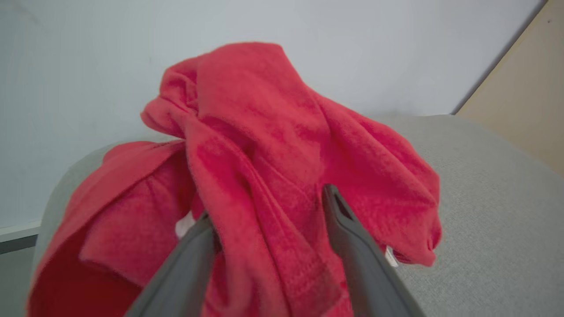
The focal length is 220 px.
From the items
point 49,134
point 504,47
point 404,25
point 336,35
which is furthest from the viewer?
point 504,47

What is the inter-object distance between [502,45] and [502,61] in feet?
0.16

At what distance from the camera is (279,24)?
338mm

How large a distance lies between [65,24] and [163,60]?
110 millimetres

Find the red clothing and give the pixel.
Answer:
(264,132)

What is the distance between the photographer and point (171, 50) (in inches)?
11.82

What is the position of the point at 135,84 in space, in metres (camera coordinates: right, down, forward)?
(-0.214, -0.133, 0.310)

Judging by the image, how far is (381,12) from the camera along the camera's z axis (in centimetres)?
39.1

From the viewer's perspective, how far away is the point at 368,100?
22.04 inches

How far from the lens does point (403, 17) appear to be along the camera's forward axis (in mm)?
418

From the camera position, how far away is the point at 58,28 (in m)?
0.23

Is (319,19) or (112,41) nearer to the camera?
(112,41)

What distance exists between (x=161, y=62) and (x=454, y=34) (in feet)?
2.17

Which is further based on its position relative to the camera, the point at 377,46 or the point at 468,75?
the point at 468,75

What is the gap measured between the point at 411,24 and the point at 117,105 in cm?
57.8

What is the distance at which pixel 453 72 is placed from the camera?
24.86 inches

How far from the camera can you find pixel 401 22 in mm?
425

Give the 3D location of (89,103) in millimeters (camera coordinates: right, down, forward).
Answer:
(-276, -103, 300)
